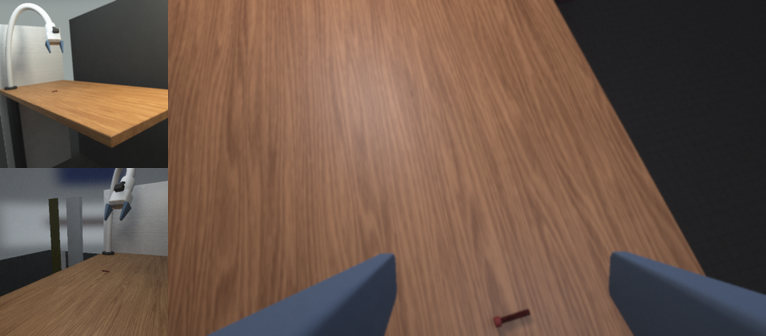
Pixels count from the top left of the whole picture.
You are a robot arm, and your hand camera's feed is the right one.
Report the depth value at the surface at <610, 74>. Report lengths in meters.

roughly 1.541 m

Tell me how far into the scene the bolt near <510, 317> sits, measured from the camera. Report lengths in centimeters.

roughly 31.2 cm

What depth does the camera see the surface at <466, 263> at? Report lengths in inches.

roughly 13.4 in

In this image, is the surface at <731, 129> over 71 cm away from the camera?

yes

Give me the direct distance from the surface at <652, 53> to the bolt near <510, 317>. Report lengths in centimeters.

roughly 168.5 cm

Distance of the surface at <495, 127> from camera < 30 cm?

no

